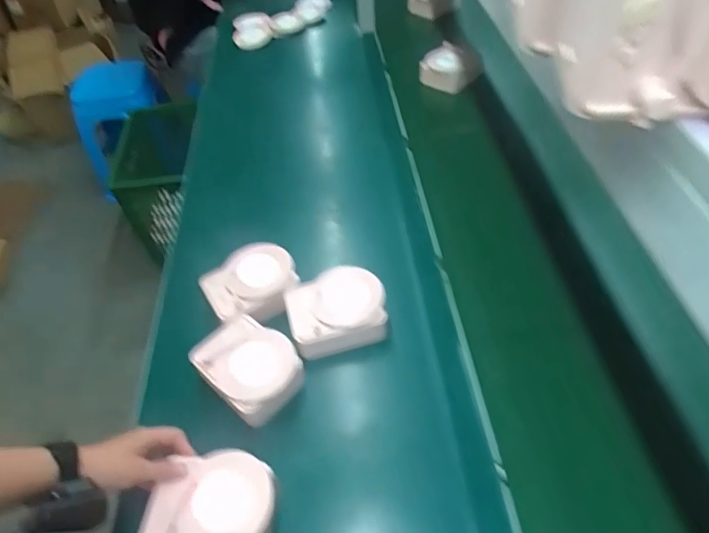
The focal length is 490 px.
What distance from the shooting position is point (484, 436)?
589mm

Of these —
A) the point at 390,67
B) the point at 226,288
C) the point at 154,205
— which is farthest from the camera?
the point at 154,205

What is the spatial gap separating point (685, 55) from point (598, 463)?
549 mm

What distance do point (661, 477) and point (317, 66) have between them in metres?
1.364

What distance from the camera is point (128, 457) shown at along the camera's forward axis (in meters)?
0.508

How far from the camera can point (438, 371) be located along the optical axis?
0.637 m

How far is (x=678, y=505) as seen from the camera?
0.556m

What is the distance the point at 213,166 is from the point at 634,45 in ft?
3.717

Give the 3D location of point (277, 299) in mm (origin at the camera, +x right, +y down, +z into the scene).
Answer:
(-110, 47, 690)

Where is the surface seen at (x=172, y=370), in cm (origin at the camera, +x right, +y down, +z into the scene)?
(-55.3, 31.7, 146.6)

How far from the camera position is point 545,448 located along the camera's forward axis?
607 millimetres

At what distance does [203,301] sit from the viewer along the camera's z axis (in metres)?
1.422

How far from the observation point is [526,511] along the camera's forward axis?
0.586 m

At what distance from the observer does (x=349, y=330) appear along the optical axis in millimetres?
647

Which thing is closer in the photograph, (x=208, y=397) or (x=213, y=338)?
(x=213, y=338)

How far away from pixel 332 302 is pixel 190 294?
2.815 feet

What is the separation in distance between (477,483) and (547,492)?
0.321ft

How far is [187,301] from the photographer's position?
140.3 centimetres

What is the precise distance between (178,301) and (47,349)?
1.812ft

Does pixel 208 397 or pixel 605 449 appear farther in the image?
pixel 208 397

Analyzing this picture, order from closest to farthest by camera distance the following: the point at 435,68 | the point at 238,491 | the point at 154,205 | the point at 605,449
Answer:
the point at 238,491 < the point at 605,449 < the point at 435,68 < the point at 154,205

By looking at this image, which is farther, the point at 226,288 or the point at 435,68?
the point at 435,68

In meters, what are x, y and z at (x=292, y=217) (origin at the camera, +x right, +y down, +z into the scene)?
(-0.166, -0.131, 1.306)
